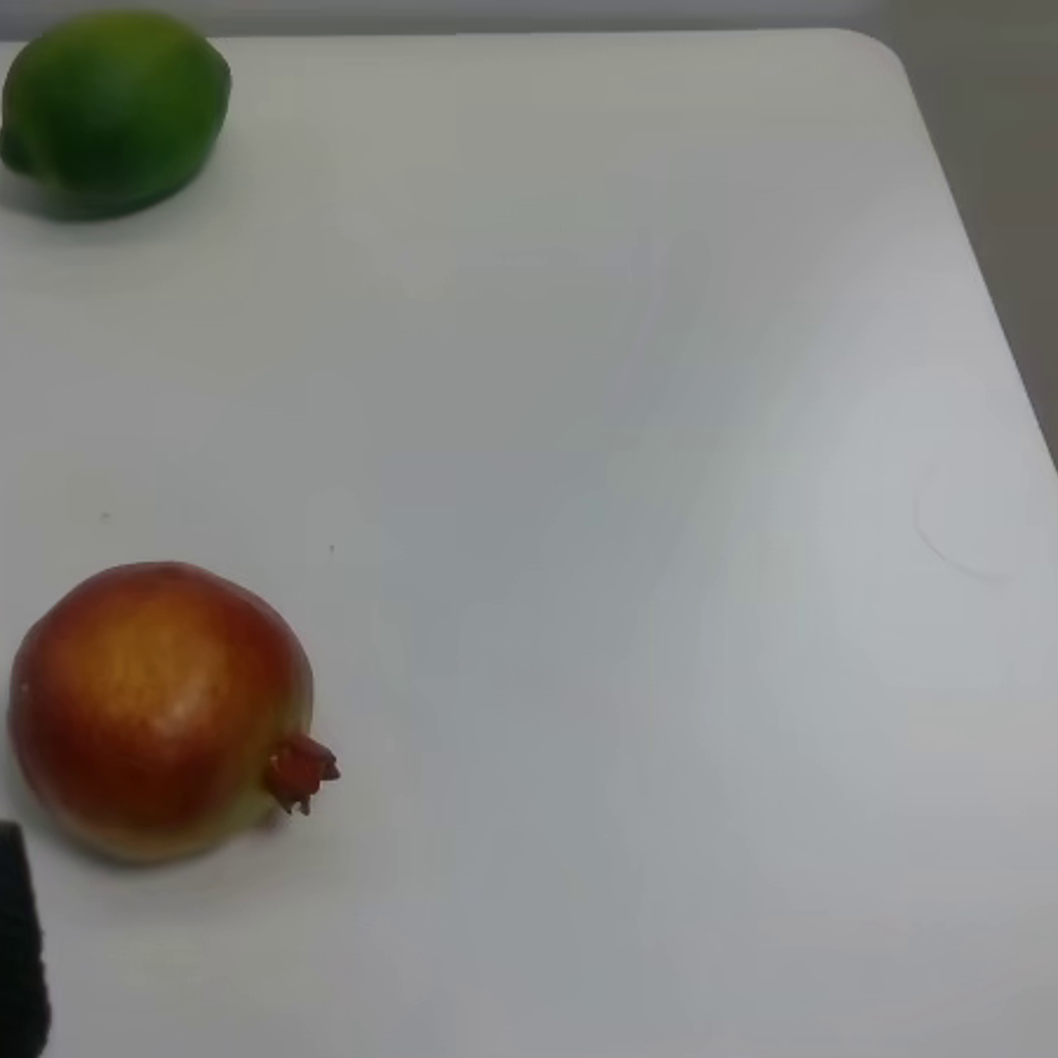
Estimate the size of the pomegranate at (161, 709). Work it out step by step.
Physical span ≈ 7.6 cm
Opposite edges: (107, 569), (215, 848)
Apparent span = √((215 − 107)² + (848 − 569)²) = 299 px
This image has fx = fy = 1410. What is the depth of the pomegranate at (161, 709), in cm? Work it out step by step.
Depth = focal length × physical span / apparent span = 1410 × 7.6 / 299 = 35.8 cm
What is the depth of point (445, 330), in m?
0.513
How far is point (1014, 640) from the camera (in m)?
0.416
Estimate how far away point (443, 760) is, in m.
0.396
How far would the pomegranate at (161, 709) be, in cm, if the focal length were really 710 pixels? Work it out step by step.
Depth = focal length × physical span / apparent span = 710 × 7.6 / 299 = 18.0 cm
